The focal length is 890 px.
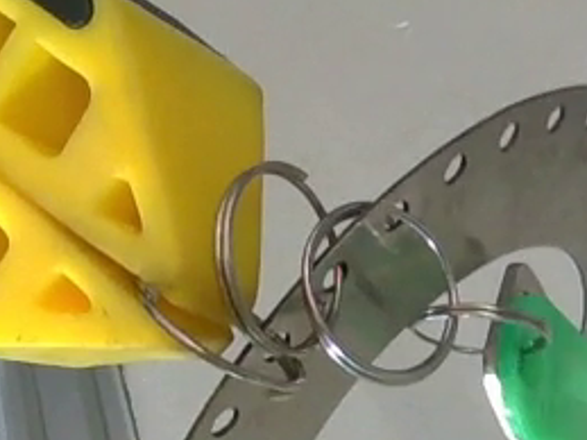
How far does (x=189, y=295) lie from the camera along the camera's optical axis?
0.096 meters

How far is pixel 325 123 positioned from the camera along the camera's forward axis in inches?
14.60

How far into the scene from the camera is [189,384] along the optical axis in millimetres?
343

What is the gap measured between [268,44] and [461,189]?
0.287m

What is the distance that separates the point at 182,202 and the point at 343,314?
0.105ft

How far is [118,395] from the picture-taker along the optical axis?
0.355 meters

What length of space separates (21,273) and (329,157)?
0.270 m

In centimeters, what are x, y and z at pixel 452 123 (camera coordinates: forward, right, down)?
(34.5, 5.7, -3.6)

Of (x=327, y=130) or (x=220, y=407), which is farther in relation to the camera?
(x=327, y=130)

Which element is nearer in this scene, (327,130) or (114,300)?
(114,300)

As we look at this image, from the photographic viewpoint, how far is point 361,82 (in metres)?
0.372

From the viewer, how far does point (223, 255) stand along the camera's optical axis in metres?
0.101

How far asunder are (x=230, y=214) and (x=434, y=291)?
1.64 inches

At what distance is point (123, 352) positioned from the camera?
9.9 cm

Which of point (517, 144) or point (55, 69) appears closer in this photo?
point (55, 69)

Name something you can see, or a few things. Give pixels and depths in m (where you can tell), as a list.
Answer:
- green-tagged key (567, 404): 0.154 m
- split ring (257, 261)
- keyring (533, 178)

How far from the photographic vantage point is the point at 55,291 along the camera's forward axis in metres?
0.098

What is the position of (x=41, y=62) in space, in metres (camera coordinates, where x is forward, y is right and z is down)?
(0.099, -0.029, -0.018)
